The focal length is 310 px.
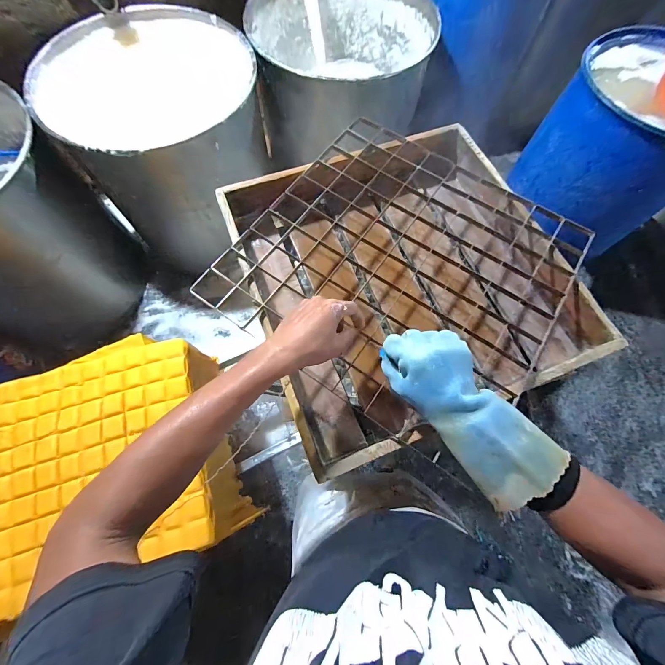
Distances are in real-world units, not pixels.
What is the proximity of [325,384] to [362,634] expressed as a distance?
34.8cm

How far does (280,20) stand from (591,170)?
147.7cm

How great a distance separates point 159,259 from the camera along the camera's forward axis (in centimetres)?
159.4

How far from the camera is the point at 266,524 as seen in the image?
1.360m

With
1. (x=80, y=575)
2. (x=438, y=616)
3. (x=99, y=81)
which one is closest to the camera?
(x=80, y=575)

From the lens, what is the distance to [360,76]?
1662 millimetres

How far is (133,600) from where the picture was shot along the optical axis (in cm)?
23.3

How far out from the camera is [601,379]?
61.82 inches

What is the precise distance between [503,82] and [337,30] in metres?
0.897

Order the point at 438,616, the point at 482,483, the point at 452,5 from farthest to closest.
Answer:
the point at 452,5 > the point at 482,483 > the point at 438,616

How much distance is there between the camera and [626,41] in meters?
1.085

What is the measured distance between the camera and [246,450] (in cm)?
140.7

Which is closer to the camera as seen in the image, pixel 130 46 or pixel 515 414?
pixel 515 414

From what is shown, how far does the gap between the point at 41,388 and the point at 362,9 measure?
2038 millimetres

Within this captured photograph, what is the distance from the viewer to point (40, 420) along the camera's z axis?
77.2 centimetres

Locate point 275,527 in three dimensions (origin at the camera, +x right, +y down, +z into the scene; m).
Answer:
(-0.248, 0.849, 1.366)

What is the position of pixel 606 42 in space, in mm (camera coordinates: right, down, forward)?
(946, -1001, 1084)

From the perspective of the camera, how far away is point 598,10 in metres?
1.412

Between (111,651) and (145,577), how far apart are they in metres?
0.050

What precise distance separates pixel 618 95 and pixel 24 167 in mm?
2017

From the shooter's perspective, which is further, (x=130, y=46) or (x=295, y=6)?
(x=295, y=6)

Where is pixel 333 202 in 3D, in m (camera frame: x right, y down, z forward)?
(0.001, -0.292, 0.704)

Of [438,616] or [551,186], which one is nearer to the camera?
[438,616]
